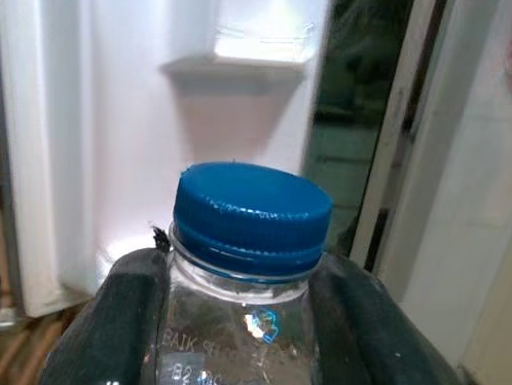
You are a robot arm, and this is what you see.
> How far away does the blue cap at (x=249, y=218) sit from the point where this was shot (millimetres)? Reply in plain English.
Along the camera's viewing axis, the blue cap at (x=249, y=218) is 68mm out.
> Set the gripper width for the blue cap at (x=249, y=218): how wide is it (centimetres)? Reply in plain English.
To fit around the blue cap at (x=249, y=218), the fingers should spread 2.8cm.
